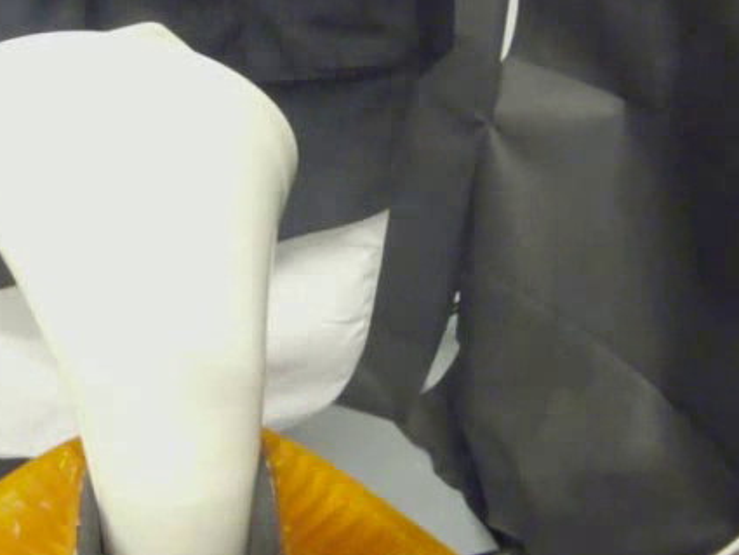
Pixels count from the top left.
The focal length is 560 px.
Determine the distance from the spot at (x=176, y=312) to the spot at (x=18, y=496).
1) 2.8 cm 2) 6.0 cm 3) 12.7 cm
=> 2) 6.0 cm
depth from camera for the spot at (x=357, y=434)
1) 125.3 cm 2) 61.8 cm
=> 1) 125.3 cm
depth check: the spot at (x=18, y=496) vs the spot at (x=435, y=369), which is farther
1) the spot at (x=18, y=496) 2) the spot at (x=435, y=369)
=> 2) the spot at (x=435, y=369)
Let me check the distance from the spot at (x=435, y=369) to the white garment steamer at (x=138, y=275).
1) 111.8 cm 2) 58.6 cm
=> 1) 111.8 cm
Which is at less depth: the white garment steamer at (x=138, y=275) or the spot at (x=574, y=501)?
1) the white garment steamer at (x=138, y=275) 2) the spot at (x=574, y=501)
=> 1) the white garment steamer at (x=138, y=275)
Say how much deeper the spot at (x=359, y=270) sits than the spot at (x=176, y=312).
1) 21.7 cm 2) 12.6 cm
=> 1) 21.7 cm
